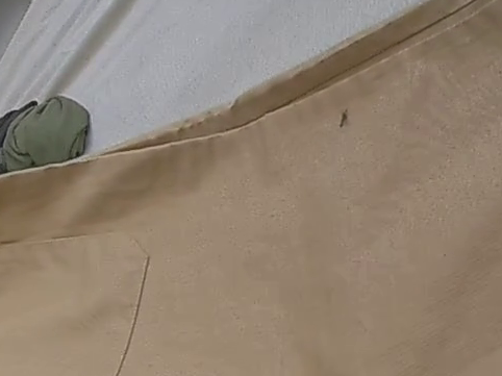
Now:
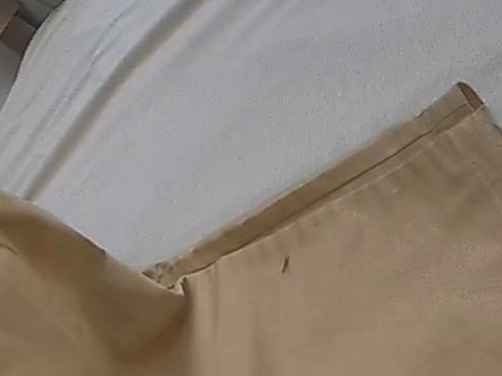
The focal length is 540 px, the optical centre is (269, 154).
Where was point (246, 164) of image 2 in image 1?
[299, 31]
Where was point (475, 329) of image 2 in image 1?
out of view
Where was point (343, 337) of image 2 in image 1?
[415, 184]
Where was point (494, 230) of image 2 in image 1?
out of view
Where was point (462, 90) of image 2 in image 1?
out of view
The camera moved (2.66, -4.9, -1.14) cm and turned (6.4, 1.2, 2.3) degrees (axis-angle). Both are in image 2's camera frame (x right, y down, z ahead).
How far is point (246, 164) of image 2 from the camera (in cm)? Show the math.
Same point in image 1: (299, 31)
Lens distortion: small
With the camera's turn undone = (299, 31) rotated by (-6.4, -1.2, -2.3) degrees = (284, 92)
Shift in y = 92 - 164 = -72 px
Pixels from centre = 92 - 154 = -62 px
Depth = (focal length * move down - pixels from centre * move ahead) / shift = (540 * (-4.9) - (-62) * (-1.14)) / (-72) = (-2646 - 70.68) / (-72) = -2716.68 / (-72) = 37.7 cm
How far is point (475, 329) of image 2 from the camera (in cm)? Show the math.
Same point in image 1: out of view, so can't triangulate
Estimated depth ~ 20.4 cm
